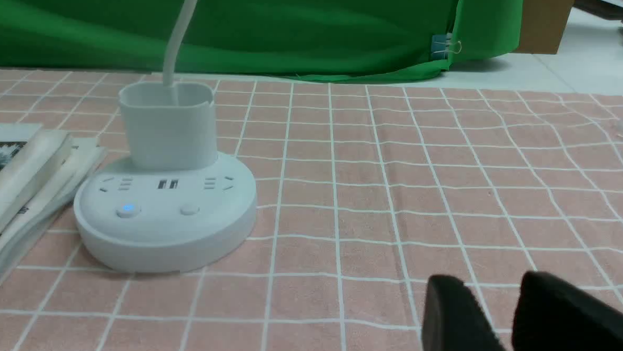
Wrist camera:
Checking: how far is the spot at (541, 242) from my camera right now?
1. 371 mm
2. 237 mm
1

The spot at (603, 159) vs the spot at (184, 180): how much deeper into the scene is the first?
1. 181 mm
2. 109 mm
2

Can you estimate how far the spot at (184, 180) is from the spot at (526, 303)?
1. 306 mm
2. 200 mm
1

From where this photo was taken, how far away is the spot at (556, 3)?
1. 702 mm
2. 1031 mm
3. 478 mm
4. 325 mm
1

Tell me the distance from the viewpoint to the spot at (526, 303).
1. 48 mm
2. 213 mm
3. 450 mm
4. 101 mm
4

